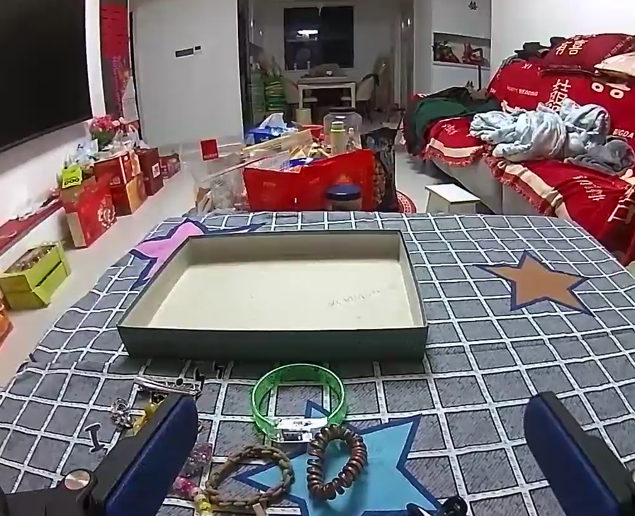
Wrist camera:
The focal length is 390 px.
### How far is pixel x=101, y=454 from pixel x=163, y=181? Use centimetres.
About 338.8 centimetres.

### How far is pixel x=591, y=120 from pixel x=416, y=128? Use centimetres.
About 142.1 centimetres.

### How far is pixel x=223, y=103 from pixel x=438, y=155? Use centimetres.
About 330.5 centimetres.

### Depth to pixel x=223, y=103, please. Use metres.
About 4.659 metres.

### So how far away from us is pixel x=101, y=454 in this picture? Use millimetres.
About 243 millimetres.

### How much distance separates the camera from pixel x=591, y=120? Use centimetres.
About 145.4 centimetres.

